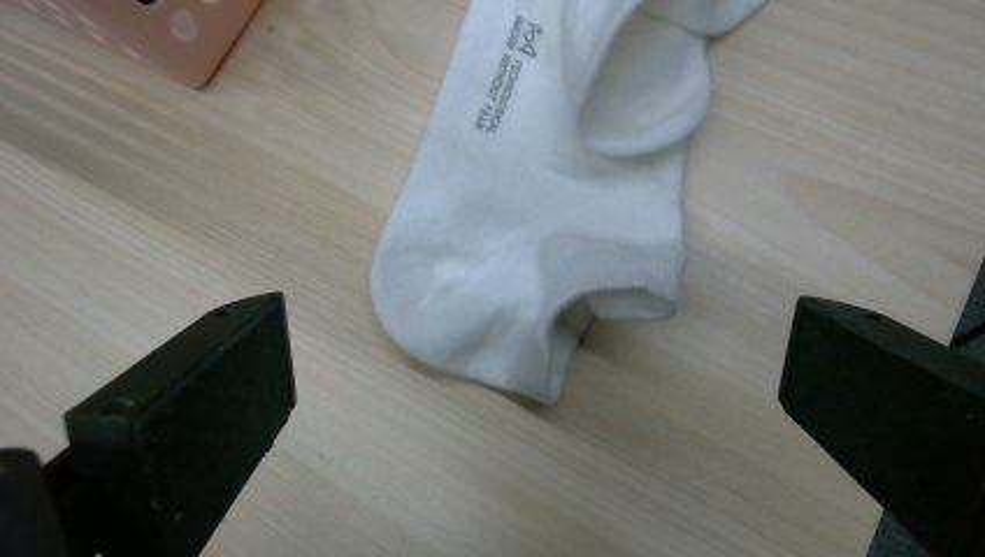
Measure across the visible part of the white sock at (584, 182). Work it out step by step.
Actual span ≈ 8.6 cm
Edge pixels: (425, 137), (682, 210)
Span in the image = sqrt((682 - 425)^2 + (210 - 137)^2) = 267 px
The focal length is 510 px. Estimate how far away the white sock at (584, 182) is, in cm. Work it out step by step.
Distance = focal length * actual span / span in the image = 510 * 8.6 / 267 = 16.4 cm
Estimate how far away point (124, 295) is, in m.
0.17
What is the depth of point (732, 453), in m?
0.14
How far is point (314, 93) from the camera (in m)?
0.18
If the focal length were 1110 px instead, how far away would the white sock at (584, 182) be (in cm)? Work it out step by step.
Distance = focal length * actual span / span in the image = 1110 * 8.6 / 267 = 35.8 cm
